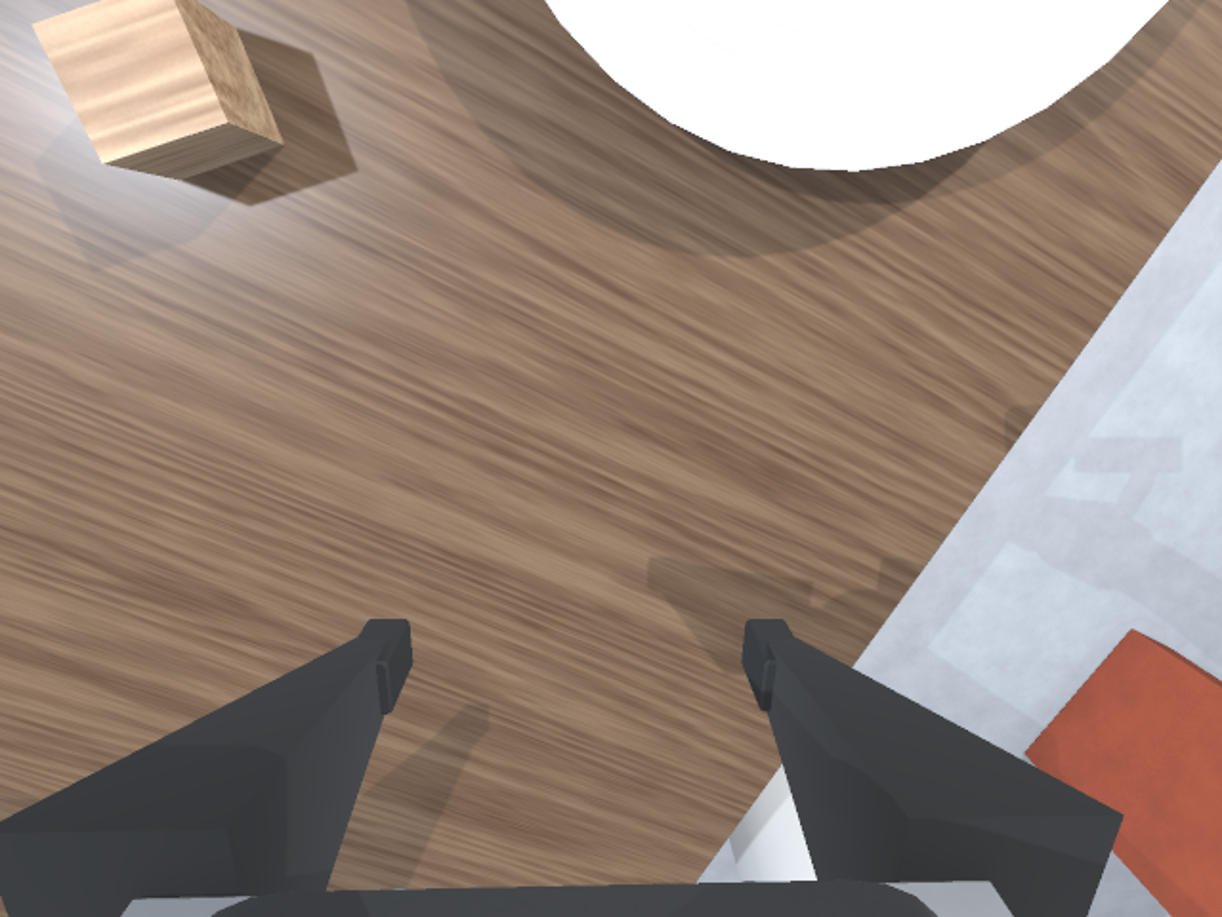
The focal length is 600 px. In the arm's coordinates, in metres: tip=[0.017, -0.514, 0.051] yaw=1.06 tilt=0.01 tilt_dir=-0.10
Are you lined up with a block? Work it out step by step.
Block: pixel (159, 85)
Spot straight below the gripper: (581, 494)
Error right in the picture ≈ -0.095 m
Error up in the picture ≈ 0.108 m
Picture right, in the arm's axes = (cos(yaw), sin(yaw)) = (cos(1.06), sin(1.06)) = (0.489, 0.872)
Picture up, in the arm's axes = (-sin(yaw), cos(yaw)) = (-0.872, 0.489)
Move = error right × picture right + error up × picture up = -0.095 × (0.489, 0.872) + 0.108 × (-0.872, 0.489) = (-0.141, -0.030) m
Target = tip + move = (0.017, -0.514) + (-0.141, -0.030) = (-0.124, -0.544) m
Length of the move = √((-0.141)² + (-0.030)²) = 0.144 m
Lined up (within 0.02 m)? 0.144 ≥ 0.02, so no
